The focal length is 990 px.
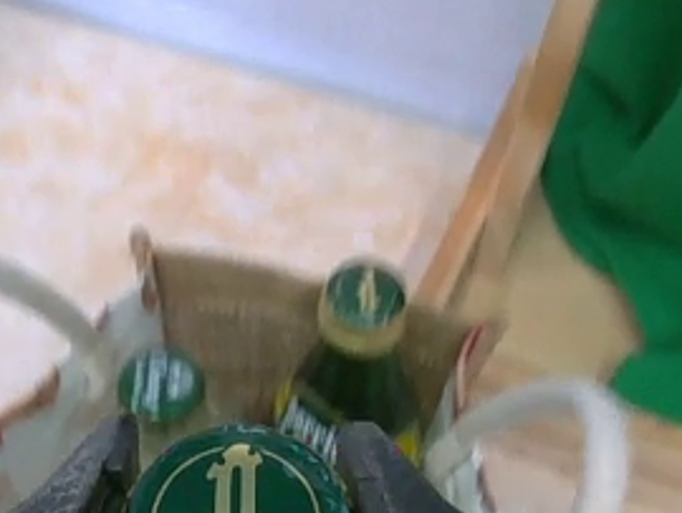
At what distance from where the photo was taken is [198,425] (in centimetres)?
31.3

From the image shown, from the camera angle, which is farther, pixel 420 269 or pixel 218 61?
pixel 218 61

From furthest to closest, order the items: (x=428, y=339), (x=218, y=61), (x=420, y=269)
1. (x=218, y=61)
2. (x=420, y=269)
3. (x=428, y=339)

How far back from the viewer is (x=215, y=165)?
59.1 centimetres

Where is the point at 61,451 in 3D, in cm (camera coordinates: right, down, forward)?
(-10.2, 7.1, 35.4)

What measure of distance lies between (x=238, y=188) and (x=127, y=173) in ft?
0.22

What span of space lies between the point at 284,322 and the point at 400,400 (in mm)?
58

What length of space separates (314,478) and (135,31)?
1.939ft

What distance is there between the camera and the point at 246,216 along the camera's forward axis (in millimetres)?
570

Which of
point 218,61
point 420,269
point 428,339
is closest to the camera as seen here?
point 428,339

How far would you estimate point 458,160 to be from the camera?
0.61 meters

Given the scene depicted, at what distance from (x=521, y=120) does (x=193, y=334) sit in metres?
0.18

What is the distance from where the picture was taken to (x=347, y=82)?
649 millimetres

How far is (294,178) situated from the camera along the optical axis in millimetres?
591

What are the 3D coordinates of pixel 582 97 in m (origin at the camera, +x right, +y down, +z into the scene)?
(0.131, -0.087, 0.557)

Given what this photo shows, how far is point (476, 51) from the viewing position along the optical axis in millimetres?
626

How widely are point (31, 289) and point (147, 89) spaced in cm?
35.6

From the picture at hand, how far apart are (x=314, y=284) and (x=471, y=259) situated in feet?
0.59

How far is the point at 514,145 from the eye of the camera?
0.48 meters

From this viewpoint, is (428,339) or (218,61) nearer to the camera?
(428,339)

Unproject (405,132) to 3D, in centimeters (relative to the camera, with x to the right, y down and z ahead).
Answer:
(3.9, -7.6, 62.2)

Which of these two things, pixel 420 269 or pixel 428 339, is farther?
pixel 420 269

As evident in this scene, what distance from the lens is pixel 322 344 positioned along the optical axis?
336mm
